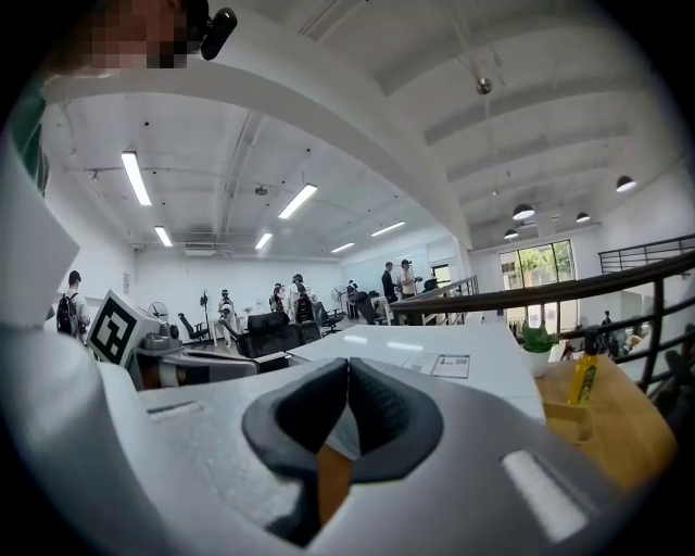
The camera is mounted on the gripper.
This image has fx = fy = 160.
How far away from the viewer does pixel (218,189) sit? 2.46 m
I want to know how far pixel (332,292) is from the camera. 5.29 m
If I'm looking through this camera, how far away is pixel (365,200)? 4.06 m
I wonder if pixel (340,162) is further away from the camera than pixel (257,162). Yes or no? Yes
